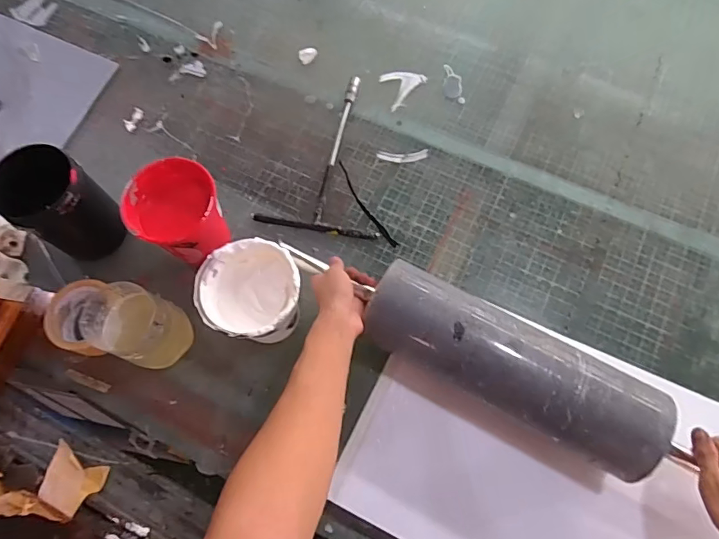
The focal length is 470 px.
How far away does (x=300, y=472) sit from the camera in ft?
1.212

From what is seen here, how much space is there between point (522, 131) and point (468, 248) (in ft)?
0.757

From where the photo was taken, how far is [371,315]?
55.9 centimetres

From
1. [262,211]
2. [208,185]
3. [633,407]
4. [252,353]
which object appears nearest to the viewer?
[633,407]

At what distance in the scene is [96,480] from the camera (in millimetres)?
593

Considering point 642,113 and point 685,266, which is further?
point 642,113

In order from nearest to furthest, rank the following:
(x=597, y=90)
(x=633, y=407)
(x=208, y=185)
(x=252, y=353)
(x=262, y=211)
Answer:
(x=633, y=407) → (x=208, y=185) → (x=252, y=353) → (x=262, y=211) → (x=597, y=90)

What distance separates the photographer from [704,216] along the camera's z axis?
0.711 metres

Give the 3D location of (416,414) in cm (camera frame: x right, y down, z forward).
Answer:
(7.7, 19.4, 62.0)

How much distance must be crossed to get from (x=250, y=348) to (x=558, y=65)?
69.9 centimetres

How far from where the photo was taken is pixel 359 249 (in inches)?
27.46

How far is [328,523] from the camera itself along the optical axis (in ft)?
1.901

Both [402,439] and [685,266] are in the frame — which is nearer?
[402,439]

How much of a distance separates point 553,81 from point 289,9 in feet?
1.603

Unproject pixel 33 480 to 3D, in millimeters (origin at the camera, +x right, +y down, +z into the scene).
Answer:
(-402, 260, 574)

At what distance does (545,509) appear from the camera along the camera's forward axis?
0.599 m

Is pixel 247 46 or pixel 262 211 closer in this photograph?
pixel 262 211

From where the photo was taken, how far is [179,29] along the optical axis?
0.834 metres

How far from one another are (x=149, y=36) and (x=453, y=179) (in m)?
0.596

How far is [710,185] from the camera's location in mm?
725

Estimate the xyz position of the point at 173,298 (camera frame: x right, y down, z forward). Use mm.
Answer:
(-276, 42, 688)

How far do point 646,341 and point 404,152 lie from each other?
1.480 ft

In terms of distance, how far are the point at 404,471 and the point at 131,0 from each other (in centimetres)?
93.2
